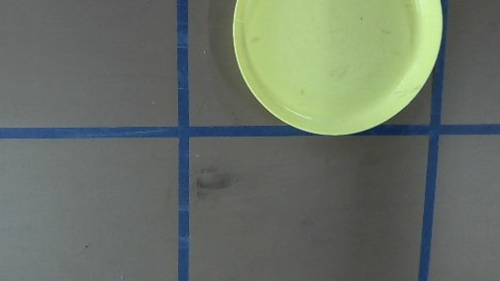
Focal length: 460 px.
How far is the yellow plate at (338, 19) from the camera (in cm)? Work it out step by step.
True size: about 18.3 cm
Edge pixels: (234, 26), (441, 26)
Size in the image = 441 - 234 = 207 px
Depth = focal length * true size / size in the image = 460 * 18.3 / 207 = 40.7 cm
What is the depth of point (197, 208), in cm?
43.5
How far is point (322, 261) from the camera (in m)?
0.45
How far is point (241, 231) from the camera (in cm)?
44.0
